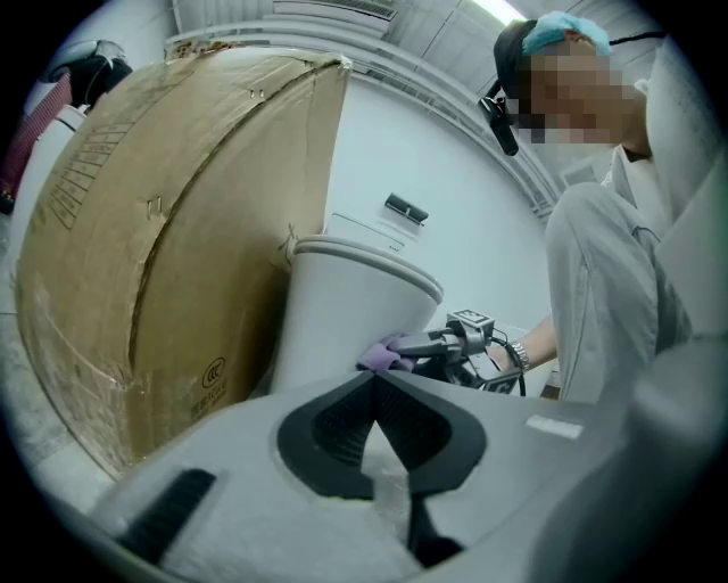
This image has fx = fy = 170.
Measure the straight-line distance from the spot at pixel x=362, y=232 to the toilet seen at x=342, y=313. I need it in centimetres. 54.4 cm.
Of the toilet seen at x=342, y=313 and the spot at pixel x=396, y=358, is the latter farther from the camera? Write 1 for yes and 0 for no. 0
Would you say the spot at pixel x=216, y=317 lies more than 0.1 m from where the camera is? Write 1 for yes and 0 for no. 1
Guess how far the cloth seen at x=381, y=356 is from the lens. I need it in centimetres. 23.4 cm.
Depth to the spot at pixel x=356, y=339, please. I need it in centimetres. 27.1 cm.
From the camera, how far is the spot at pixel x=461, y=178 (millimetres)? 1382 mm.
